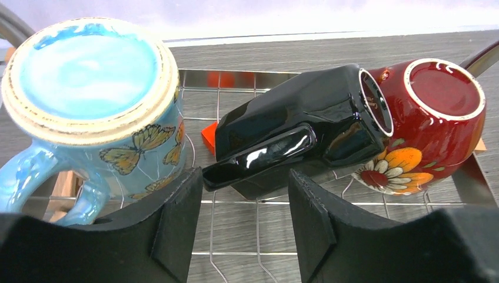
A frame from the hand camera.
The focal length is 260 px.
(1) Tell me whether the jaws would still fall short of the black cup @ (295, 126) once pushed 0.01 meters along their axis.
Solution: Yep
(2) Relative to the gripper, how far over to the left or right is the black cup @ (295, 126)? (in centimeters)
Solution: About 3.0 centimeters right.
